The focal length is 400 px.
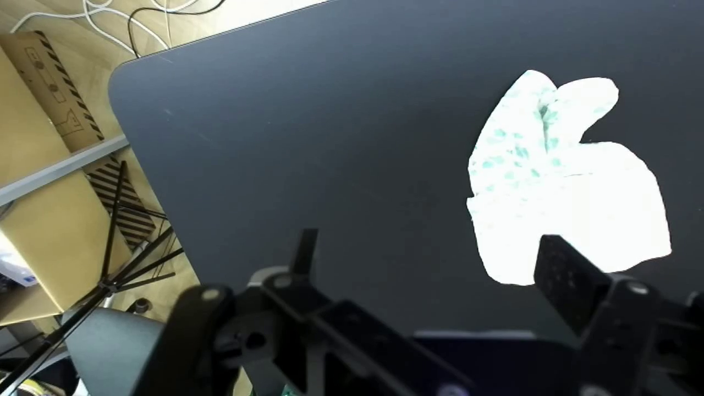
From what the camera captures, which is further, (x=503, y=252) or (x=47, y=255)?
(x=47, y=255)

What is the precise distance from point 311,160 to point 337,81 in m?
0.110

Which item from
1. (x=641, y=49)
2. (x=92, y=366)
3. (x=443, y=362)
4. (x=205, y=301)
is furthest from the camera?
(x=92, y=366)

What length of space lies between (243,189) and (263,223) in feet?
0.191

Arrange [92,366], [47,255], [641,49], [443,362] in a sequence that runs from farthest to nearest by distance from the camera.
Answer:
[92,366] → [47,255] → [641,49] → [443,362]

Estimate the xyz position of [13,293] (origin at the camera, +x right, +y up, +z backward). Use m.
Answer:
(-1.154, -0.317, -1.369)

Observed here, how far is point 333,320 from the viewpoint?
0.091 meters

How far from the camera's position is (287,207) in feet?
1.875

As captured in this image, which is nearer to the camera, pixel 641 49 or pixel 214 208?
pixel 641 49

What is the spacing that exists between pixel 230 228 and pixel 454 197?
328 mm

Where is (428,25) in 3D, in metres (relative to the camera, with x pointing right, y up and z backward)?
(0.080, 0.188, -0.435)

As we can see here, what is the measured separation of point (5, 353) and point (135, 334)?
3.390 ft

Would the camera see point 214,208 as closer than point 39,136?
Yes

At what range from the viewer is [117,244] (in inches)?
61.23

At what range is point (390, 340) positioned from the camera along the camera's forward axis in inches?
3.36

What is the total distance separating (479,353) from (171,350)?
67 mm

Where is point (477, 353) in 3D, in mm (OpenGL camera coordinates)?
(28, -34, -90)

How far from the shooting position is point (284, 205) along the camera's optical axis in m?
0.571

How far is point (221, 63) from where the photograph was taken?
493mm

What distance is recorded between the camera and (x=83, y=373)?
1.388 metres

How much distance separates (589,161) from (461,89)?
0.536ft

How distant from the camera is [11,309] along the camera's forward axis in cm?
131.2

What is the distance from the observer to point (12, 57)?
4.374 feet
